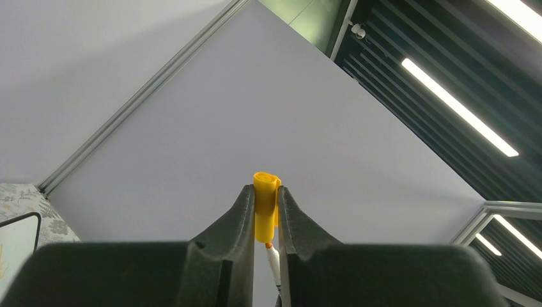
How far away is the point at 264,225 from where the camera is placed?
0.432 feet

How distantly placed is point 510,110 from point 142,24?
2.478 m

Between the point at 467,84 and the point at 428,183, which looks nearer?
the point at 428,183

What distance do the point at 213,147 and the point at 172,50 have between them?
337 mm

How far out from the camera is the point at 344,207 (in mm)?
844

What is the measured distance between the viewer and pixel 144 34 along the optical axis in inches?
29.43

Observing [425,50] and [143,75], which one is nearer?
[143,75]

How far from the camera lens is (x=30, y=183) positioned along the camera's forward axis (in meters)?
0.826

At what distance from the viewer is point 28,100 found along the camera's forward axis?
63.1 cm

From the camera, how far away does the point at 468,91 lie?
2151 mm

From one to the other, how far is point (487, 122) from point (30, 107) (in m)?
2.852

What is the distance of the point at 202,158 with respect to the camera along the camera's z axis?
0.885m

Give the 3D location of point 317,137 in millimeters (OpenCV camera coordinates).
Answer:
(143, -61, 875)

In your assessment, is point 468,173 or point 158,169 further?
point 468,173

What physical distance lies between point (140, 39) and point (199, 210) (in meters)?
0.522

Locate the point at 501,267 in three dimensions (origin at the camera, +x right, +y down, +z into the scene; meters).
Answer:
(3.001, 1.448, 3.558)

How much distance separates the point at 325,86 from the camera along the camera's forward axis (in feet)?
2.936
